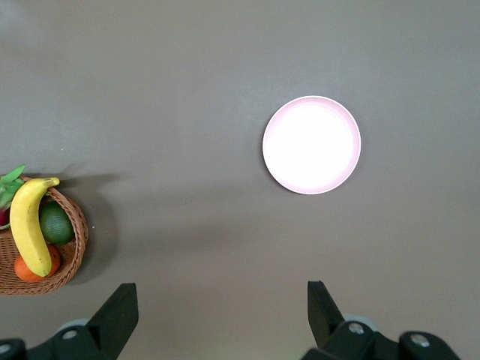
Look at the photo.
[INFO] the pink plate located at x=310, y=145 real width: 19.6 cm
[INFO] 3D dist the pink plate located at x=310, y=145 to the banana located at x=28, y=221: 55.6 cm
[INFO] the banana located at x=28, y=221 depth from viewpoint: 52.9 cm
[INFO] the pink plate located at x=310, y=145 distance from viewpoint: 59.0 cm
